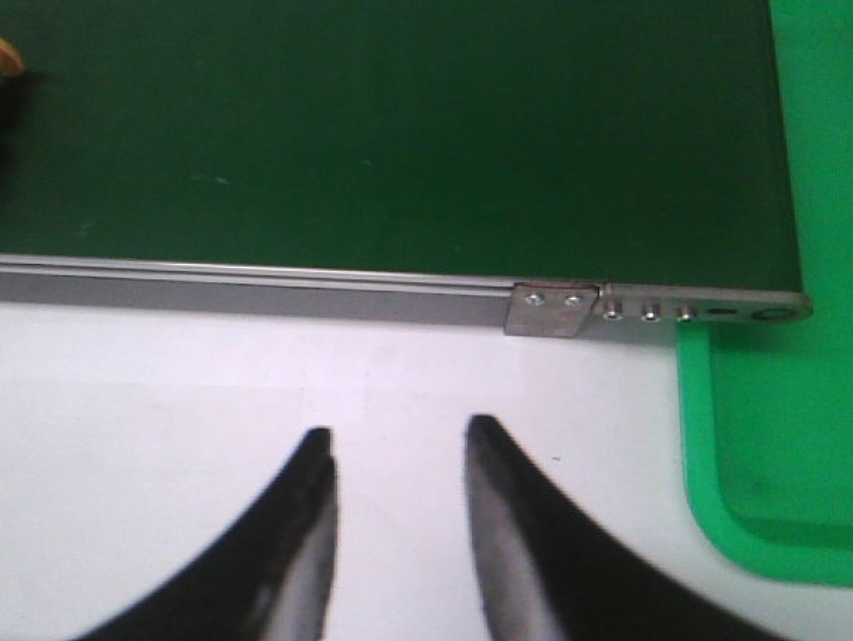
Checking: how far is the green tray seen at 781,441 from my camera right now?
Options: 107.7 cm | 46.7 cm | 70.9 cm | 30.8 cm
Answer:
30.8 cm
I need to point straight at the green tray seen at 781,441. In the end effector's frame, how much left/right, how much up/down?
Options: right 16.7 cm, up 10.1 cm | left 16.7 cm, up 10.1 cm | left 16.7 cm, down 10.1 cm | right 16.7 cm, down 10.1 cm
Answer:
right 16.7 cm, down 10.1 cm
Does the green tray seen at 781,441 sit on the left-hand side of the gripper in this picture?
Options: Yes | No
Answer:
No
